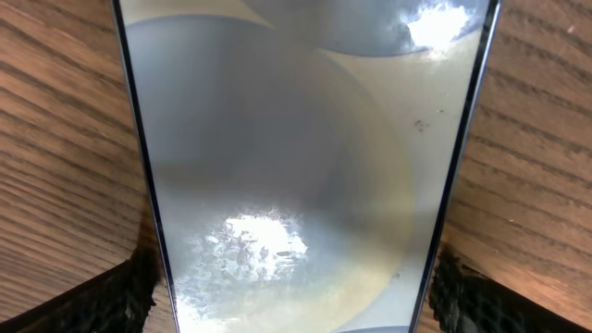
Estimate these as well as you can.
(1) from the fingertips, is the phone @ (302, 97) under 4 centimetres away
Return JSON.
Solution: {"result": false}
